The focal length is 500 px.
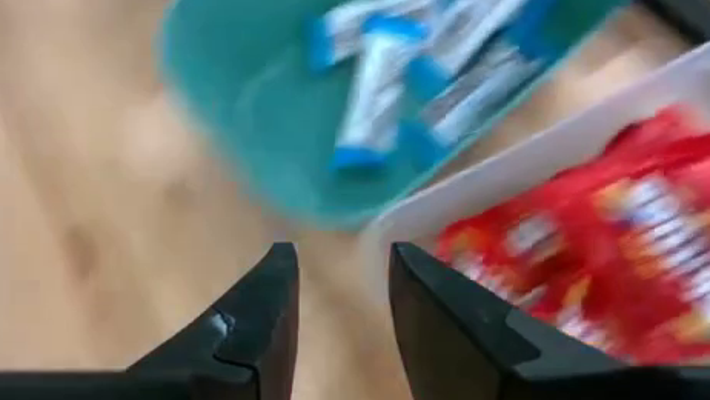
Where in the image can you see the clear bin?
(618, 250)

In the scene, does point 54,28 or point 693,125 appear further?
point 54,28

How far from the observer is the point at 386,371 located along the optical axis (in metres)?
0.250

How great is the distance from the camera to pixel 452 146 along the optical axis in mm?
265

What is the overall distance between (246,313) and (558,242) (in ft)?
0.601

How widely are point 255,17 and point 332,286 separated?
0.152m

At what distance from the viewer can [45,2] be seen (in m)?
0.346

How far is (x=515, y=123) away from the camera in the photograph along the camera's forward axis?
0.908ft

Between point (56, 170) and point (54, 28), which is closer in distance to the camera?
point (56, 170)

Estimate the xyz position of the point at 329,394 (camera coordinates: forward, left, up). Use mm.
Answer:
(249, 13, -96)

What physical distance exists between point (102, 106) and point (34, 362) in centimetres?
16.0

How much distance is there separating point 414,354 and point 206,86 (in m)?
0.209

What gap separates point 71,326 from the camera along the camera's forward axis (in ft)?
0.895

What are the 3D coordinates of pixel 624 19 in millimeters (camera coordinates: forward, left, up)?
(288, -149, 100)

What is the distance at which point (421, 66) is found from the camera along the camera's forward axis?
27.6 centimetres

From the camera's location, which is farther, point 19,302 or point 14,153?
point 14,153

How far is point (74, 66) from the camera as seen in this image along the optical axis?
325mm

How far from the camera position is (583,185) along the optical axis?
0.219 meters
